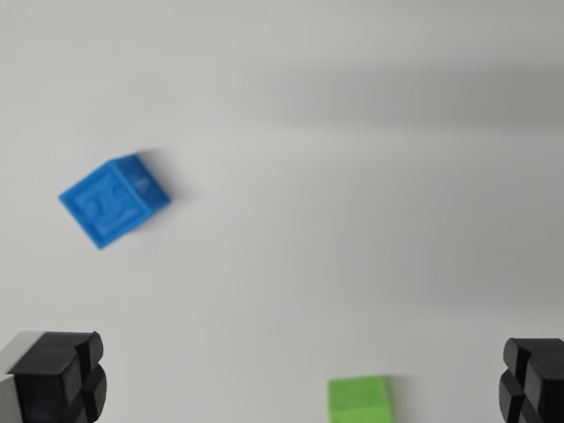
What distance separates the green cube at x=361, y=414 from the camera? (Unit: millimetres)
In this image, the depth of the green cube at x=361, y=414 is roughly 438 millimetres.
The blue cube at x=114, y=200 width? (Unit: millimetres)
For the blue cube at x=114, y=200, the width is 73 millimetres.
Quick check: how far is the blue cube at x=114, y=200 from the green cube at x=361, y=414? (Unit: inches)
The estimated distance from the green cube at x=361, y=414 to the blue cube at x=114, y=200 is 10.9 inches.
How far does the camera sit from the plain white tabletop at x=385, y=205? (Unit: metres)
The camera is separated from the plain white tabletop at x=385, y=205 by 0.449 metres.
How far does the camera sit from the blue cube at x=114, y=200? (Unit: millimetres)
The blue cube at x=114, y=200 appears at a camera distance of 408 millimetres.
